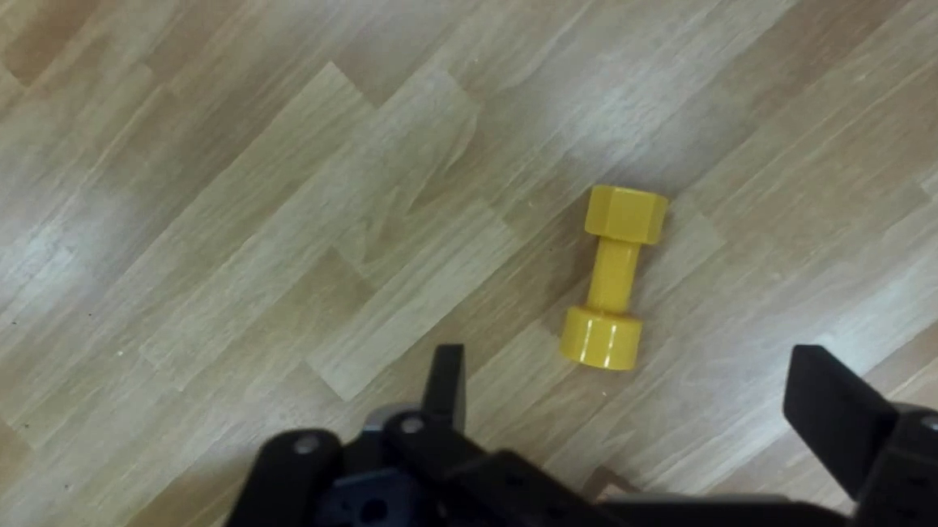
(1) To look directly at the narrow shaft, should a person facing the camera head-on turn right or left?
Solution: left
(2) To centre the narrow shaft in the next shot, should the wrist yaw right or left?
Solution: right
